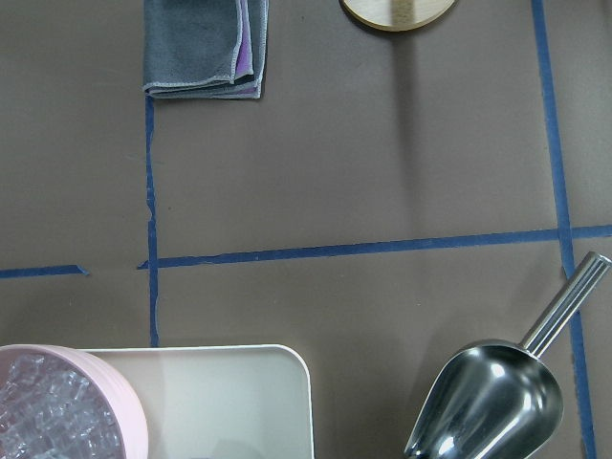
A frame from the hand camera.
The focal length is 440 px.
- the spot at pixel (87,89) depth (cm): 50.2
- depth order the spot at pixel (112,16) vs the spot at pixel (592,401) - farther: spot at pixel (112,16)
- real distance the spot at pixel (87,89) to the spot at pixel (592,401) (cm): 59.9
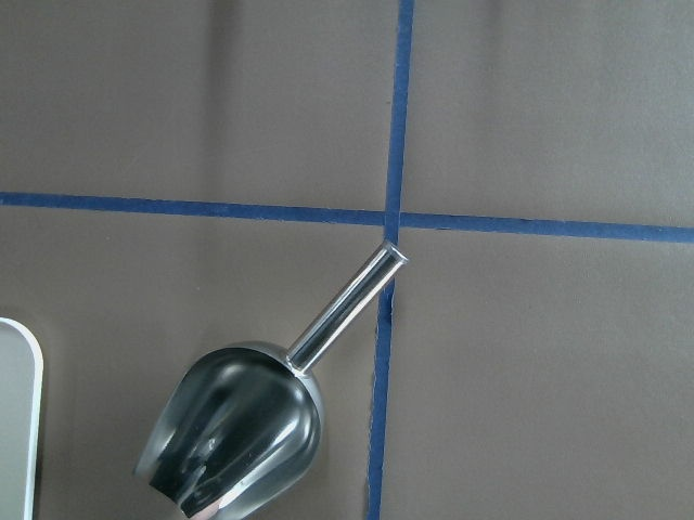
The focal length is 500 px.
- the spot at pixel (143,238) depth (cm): 36.1
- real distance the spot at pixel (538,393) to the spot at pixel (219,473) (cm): 21.6
